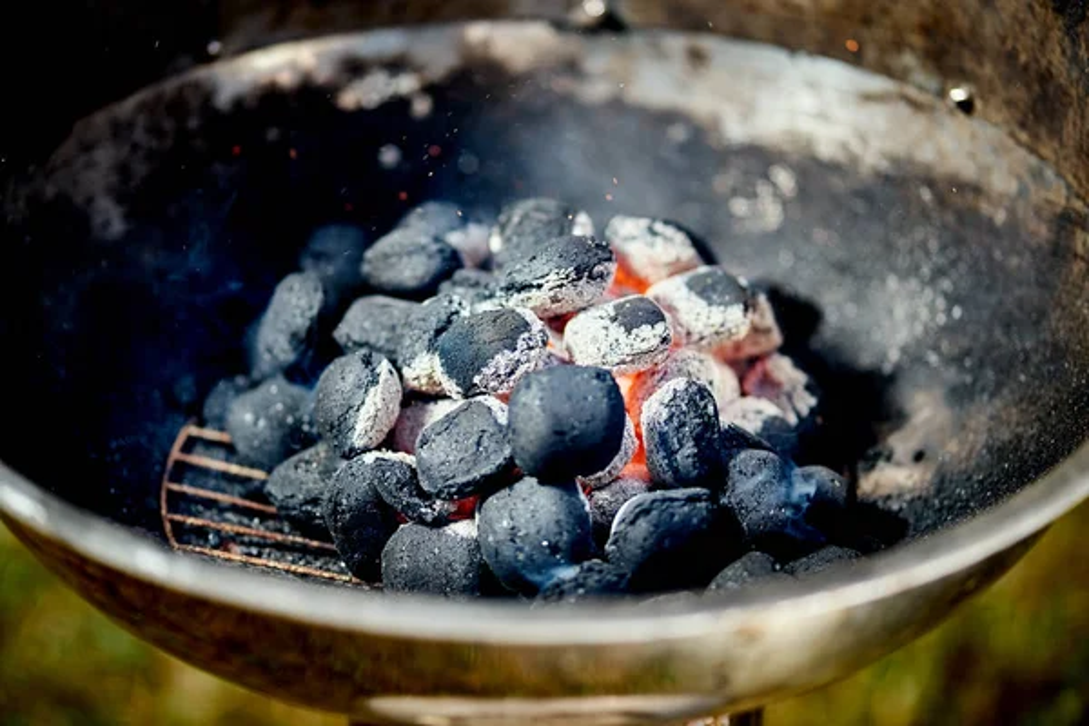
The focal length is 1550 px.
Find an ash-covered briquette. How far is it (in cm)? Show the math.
Position in the image: (672, 539)
Edge pixels: (605, 549), (737, 530)
Apparent span = √((737 - 605)² + (549 - 530)²) = 133 px
True span ≈ 5.1 cm
Distance = focal length × true span / apparent span = 1550 × 5.1 / 133 = 59.4 cm
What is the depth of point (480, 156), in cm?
77.5
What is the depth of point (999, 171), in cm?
69.3
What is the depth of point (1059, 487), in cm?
49.6
